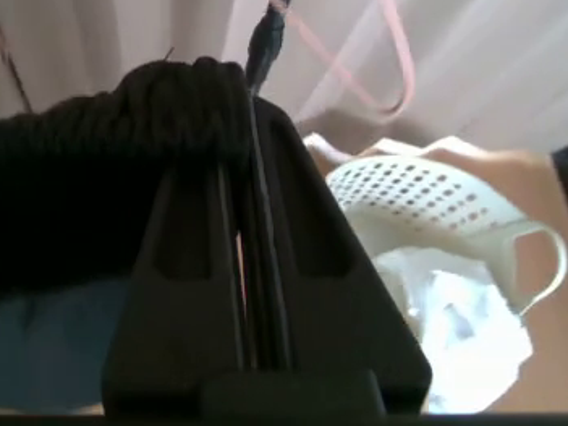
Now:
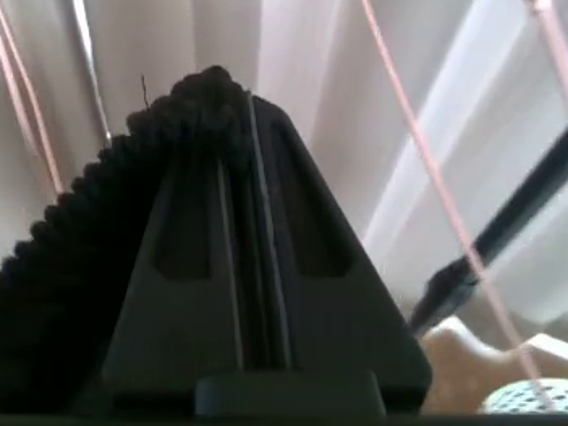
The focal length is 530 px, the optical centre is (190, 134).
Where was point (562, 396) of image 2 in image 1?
[393, 175]
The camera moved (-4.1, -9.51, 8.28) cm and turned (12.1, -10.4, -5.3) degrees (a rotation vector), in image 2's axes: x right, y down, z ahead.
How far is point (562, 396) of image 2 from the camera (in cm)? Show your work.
Same point in image 1: (393, 175)
Lens distortion: too large to triangulate
Estimated depth ≈ 92.5 cm
